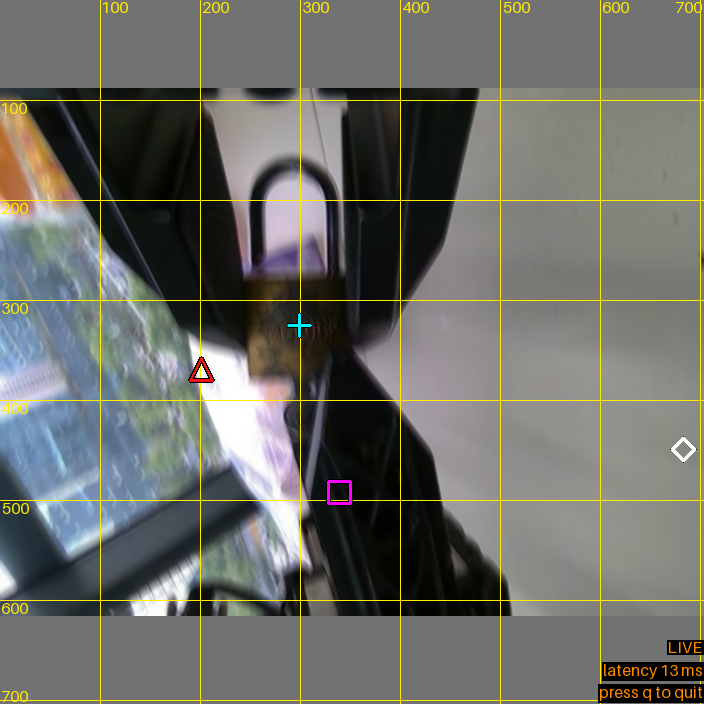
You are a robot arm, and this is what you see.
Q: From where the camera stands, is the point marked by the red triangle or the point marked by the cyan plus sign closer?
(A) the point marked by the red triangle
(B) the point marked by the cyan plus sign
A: B
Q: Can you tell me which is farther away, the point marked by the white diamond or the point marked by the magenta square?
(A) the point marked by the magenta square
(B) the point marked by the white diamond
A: B
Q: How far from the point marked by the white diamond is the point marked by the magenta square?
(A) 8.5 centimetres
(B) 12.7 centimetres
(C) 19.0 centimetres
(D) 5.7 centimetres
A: C
